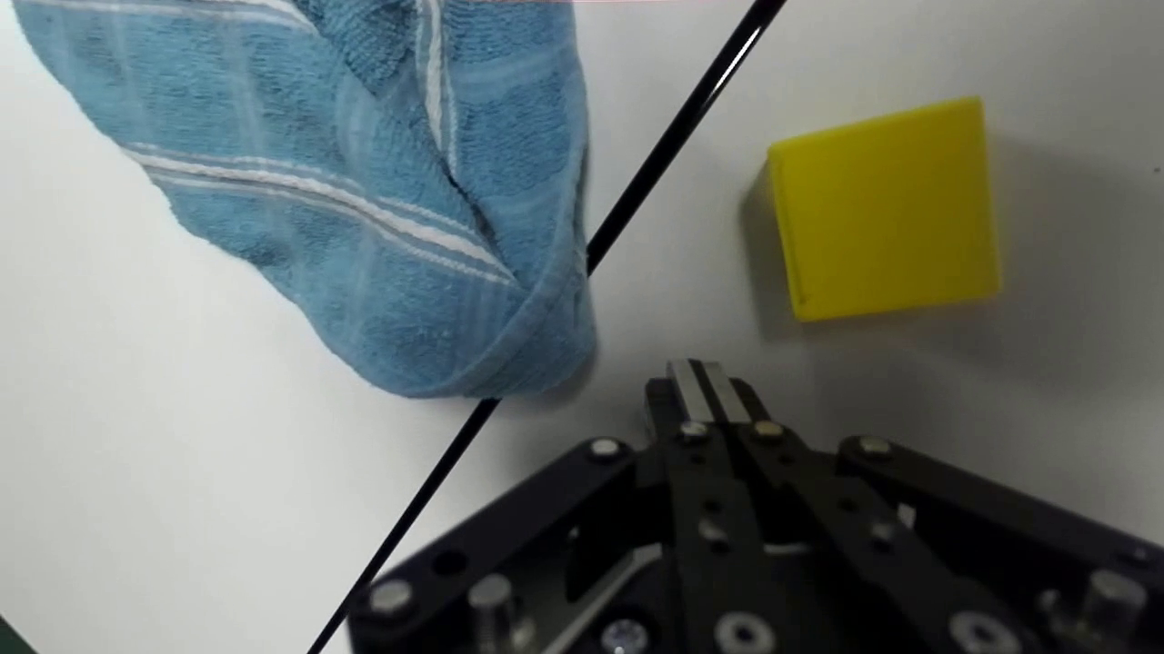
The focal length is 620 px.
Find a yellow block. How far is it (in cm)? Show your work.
Location: (878, 180)
Endpoints: (873, 119), (899, 308)
Apparent size = √((899 − 873)² + (308 − 119)²) = 191 px
Real size ≈ 5.2 cm
Depth = focal length × real size / apparent size = 620 × 5.2 / 191 = 16.9 cm
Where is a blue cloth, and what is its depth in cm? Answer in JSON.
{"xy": [353, 130], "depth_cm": 19.3}
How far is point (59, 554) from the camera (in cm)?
39.6
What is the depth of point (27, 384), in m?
0.37
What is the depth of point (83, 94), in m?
0.24
